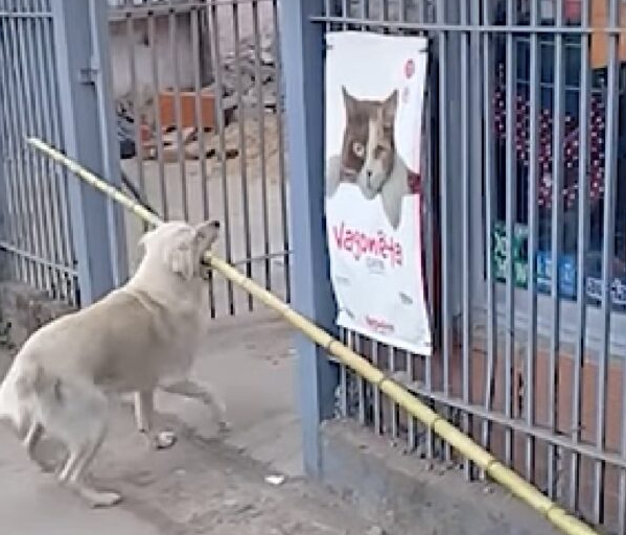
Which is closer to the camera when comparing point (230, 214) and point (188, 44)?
point (230, 214)

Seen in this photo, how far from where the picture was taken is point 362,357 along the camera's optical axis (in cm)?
447

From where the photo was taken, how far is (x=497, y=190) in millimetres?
3956

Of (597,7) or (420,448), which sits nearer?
(597,7)

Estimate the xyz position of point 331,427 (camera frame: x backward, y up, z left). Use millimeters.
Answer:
(-4649, -558, -66)

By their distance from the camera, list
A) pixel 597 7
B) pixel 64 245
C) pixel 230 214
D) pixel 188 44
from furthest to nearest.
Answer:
1. pixel 188 44
2. pixel 230 214
3. pixel 64 245
4. pixel 597 7

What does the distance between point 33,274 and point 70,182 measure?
813 mm

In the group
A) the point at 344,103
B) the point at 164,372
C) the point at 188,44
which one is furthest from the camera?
the point at 188,44

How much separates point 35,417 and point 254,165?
6363 mm

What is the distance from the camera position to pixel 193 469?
16.6 ft

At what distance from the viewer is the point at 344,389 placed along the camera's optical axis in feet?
15.3

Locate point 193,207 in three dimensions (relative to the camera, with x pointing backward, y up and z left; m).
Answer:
(-9.36, 0.42, 0.83)

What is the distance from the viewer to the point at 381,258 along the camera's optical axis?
4.23 metres

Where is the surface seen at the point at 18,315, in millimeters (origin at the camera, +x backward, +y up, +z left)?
(-6524, -233, 1446)

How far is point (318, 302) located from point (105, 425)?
2.97 ft

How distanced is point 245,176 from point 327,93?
258 centimetres

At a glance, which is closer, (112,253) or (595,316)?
(595,316)

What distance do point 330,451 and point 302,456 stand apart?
35 cm

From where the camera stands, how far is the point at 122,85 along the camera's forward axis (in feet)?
36.1

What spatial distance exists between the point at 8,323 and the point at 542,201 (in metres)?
3.56

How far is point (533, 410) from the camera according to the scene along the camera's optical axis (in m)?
3.93

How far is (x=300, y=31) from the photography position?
4.31 metres

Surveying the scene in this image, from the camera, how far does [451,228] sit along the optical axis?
13.4ft
